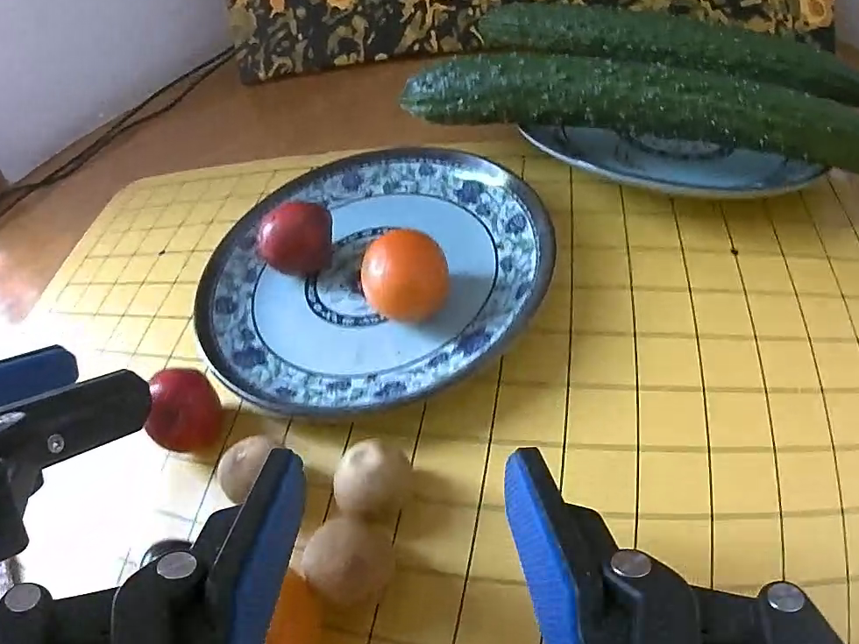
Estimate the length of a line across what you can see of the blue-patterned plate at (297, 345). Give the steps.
True size ≈ 14.6 cm
Edges: (209, 363), (537, 199)
Size in the image = √((537 - 209)² + (363 - 199)²) = 367 px
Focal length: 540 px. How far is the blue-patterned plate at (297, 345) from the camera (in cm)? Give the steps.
Depth = focal length × true size / size in the image = 540 × 14.6 / 367 = 21.5 cm
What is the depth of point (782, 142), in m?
0.172
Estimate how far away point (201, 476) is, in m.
0.180
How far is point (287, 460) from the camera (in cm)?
11.1
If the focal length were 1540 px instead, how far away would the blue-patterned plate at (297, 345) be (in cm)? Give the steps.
Depth = focal length × true size / size in the image = 1540 × 14.6 / 367 = 61.3 cm
